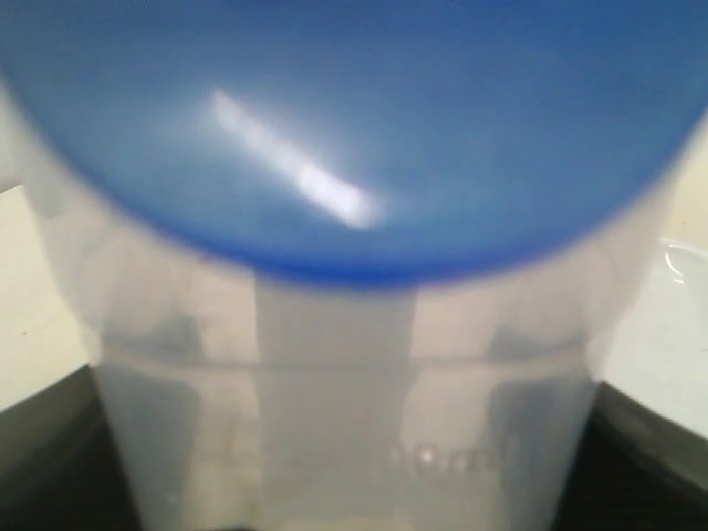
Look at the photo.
(1) whether the spot at (x=680, y=299) is farther from the viewer than the spot at (x=658, y=358)
Solution: Yes
(2) The spot at (x=42, y=262) nearer to the lens than the spot at (x=33, y=323)?
Solution: No
(3) Estimate the camera's range to the spot at (x=637, y=336). I need it in mm. No need to be exact.
Solution: 257 mm
(4) Estimate the camera's range to the spot at (x=658, y=368). I need it in mm. No need to be exact.
Solution: 238 mm
